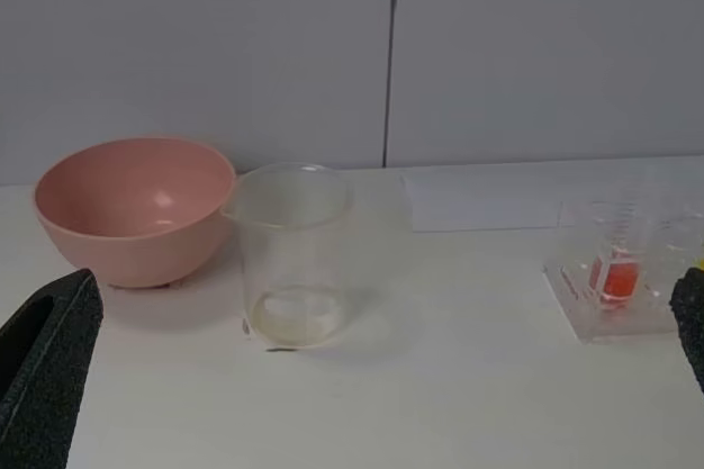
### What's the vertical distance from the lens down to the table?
35.9 cm

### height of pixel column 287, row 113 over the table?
4.2 cm

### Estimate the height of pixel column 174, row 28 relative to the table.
12.4 cm

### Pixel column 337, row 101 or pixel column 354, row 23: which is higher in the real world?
pixel column 354, row 23

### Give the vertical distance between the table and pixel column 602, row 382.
0.0 cm

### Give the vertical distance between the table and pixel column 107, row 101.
6.2 cm

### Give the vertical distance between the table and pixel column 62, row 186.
5.6 cm

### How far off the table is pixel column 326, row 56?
9.3 cm

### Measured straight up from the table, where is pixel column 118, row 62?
9.8 cm

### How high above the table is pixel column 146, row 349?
0.0 cm

